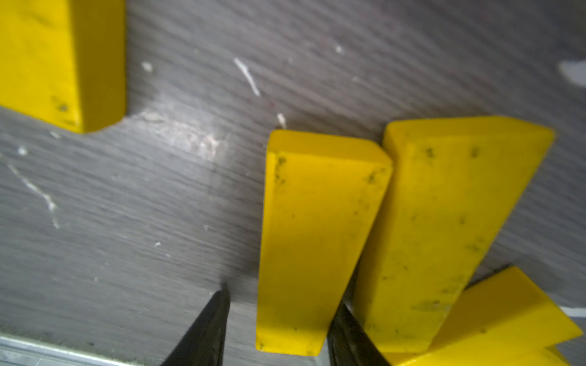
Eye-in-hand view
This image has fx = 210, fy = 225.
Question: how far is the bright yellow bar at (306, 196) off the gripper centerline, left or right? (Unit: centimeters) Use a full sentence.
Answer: The left/right gap between the gripper fingers and the bright yellow bar at (306, 196) measures 0.5cm right.

